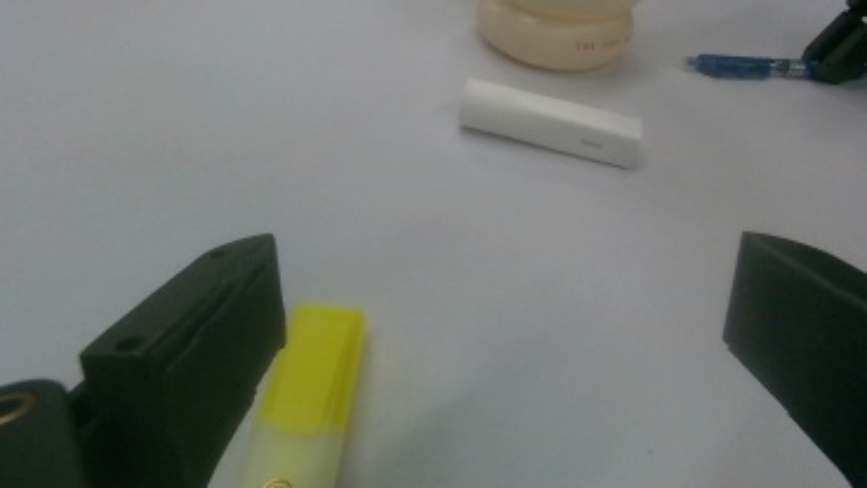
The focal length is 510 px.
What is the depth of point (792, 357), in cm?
7.8
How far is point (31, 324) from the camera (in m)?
0.16
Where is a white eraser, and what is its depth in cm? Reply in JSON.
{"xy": [587, 133], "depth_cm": 24.6}
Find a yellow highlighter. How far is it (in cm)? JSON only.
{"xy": [290, 467], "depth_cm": 12.6}
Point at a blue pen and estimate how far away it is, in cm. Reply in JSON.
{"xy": [717, 64], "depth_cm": 33.4}
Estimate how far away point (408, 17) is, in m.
0.35
